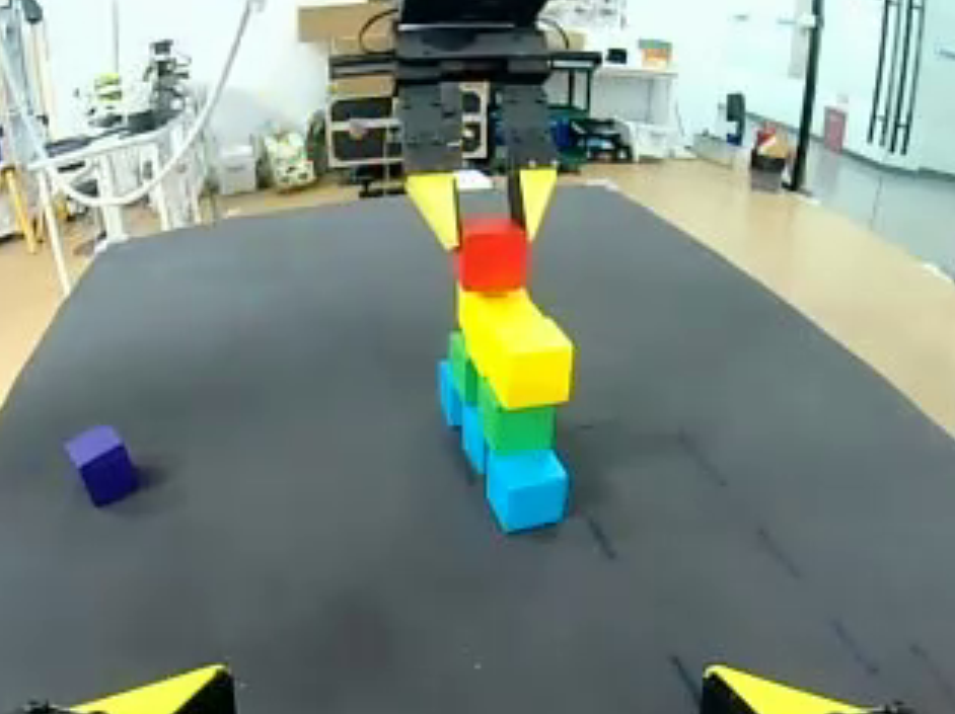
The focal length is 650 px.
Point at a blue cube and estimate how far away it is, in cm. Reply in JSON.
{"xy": [521, 481], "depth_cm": 29.6}
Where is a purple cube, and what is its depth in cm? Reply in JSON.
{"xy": [101, 460], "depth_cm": 30.4}
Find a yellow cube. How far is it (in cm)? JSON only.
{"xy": [521, 353], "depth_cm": 27.1}
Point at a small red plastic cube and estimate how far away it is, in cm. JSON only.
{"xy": [494, 247], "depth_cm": 29.5}
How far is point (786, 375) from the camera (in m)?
0.436
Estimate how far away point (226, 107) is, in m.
3.455
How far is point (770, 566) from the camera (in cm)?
29.0
